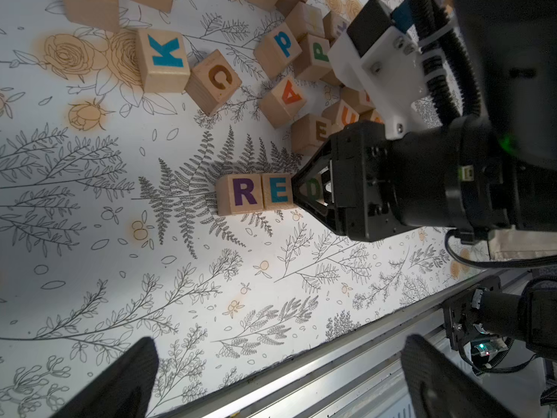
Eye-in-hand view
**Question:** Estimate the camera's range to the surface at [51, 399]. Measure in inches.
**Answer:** 6.1in

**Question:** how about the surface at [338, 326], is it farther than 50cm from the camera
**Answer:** nope

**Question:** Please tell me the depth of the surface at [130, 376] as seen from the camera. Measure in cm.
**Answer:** 8.6cm

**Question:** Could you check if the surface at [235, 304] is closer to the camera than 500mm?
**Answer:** yep

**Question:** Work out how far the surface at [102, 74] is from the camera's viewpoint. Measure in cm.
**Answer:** 18.0cm

